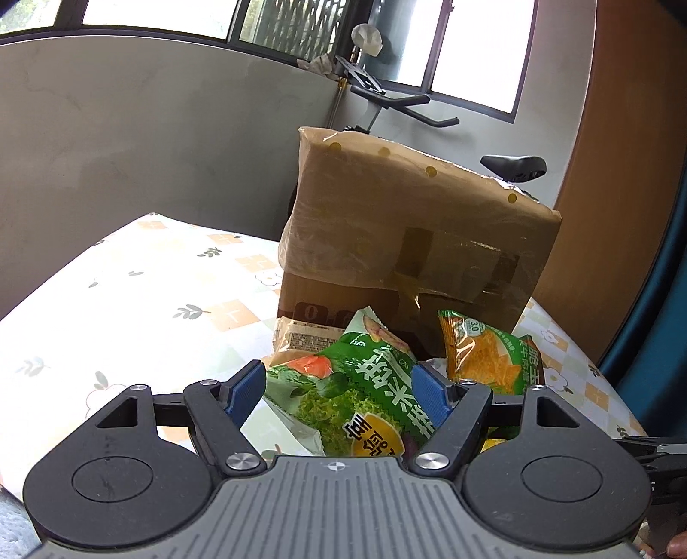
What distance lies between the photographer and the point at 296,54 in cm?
141.4

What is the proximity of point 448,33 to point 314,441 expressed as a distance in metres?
1.905

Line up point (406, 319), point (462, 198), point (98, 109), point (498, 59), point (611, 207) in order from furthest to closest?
point (498, 59), point (98, 109), point (611, 207), point (406, 319), point (462, 198)

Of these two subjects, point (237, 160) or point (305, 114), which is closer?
point (237, 160)

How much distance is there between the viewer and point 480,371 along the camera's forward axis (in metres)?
0.234

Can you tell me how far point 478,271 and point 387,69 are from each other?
1.738m

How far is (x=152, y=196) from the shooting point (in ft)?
3.482

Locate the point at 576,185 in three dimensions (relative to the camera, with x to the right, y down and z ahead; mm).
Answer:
(561, -254, 594)

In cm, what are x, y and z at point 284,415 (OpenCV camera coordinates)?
(-3.3, 7.1, 17.6)

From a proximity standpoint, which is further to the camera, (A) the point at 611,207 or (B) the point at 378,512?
(A) the point at 611,207

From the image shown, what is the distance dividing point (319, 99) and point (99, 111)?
1.096m

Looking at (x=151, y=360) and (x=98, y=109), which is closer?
(x=151, y=360)

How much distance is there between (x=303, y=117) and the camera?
146.7 centimetres

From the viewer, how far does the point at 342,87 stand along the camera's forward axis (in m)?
1.516

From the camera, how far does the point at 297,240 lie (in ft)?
0.997

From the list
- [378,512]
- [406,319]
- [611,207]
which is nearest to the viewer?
[378,512]

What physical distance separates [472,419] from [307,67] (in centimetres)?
175.6

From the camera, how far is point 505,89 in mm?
1193

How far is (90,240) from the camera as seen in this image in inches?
36.27

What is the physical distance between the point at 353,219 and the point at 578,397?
421mm

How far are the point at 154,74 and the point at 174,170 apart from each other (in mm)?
404

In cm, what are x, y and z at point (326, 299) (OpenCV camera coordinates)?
(-1.5, 0.8, 33.6)

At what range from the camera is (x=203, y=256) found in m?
0.502
